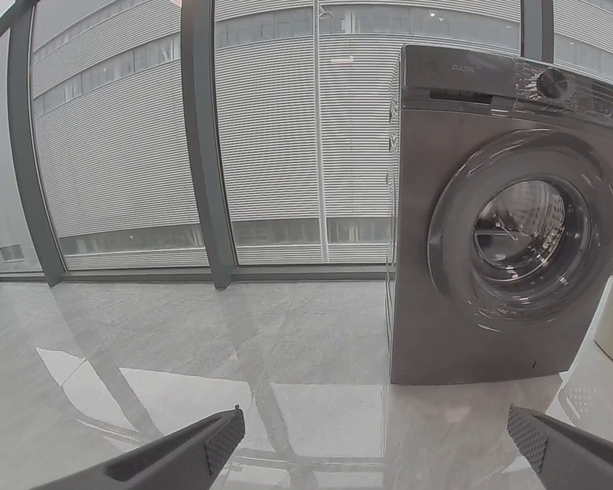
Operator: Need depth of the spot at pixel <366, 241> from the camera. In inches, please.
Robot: 54 inches
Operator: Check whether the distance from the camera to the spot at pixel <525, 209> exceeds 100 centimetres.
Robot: no
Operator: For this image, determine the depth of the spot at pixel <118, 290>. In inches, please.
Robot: 61 inches
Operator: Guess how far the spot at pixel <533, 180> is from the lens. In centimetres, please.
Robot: 46 centimetres
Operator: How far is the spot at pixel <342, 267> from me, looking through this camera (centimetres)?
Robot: 142 centimetres
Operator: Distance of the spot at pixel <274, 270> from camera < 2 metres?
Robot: yes
